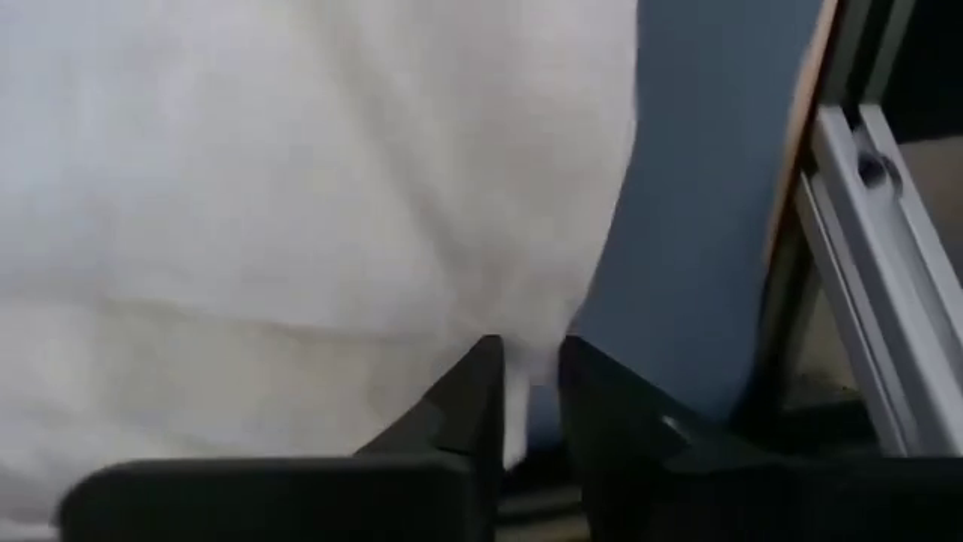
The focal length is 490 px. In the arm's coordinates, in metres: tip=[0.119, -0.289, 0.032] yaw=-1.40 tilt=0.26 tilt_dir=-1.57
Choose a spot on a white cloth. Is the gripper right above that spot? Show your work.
White cloth: pixel (312, 175)
Going straight down, the gripper lands at: (499, 310)
Offset right in the picture: about -0.044 m
Offset up in the picture: about 0.039 m
Picture right, in the arm's axes = (cos(yaw), sin(yaw)) = (cos(-1.40), sin(-1.40)) = (0.170, -0.985)
Picture up, in the arm's axes = (-sin(yaw), cos(yaw)) = (0.985, 0.170)
Move = offset right * picture right + offset up * picture up = -0.044 * (0.170, -0.985) + 0.039 * (0.985, 0.170) = (0.031, 0.050) m
Goal = tip + move = (0.119, -0.289) + (0.031, 0.050) = (0.150, -0.239) m
Distance to move = sqrt(0.031^2 + 0.050^2) = 0.059 m
Lined up (within 0.02 m)? 0.059 >= 0.02, so no
